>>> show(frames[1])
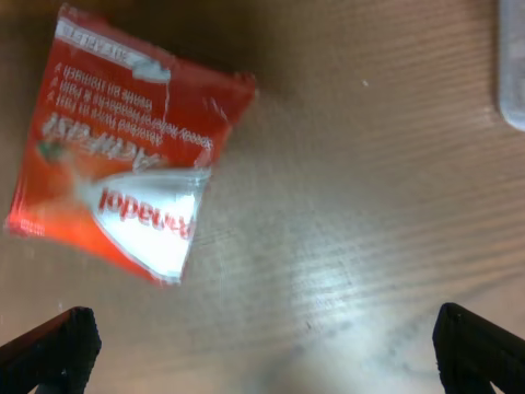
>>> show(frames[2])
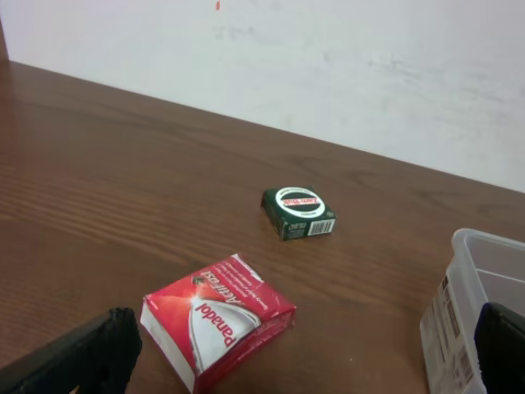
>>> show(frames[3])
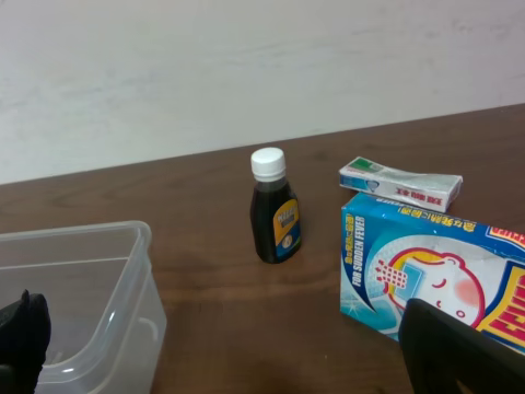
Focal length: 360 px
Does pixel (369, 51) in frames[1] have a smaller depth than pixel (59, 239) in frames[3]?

Yes.

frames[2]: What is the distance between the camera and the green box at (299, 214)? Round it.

About 37 cm.

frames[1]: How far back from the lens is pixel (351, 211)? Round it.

About 18 cm.

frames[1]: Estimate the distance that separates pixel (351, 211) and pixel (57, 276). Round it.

About 15 cm.

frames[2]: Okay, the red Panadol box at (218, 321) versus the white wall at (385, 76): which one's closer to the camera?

The red Panadol box.

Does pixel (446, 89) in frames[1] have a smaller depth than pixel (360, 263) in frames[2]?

Yes.

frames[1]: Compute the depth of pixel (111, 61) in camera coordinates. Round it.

About 12 cm.

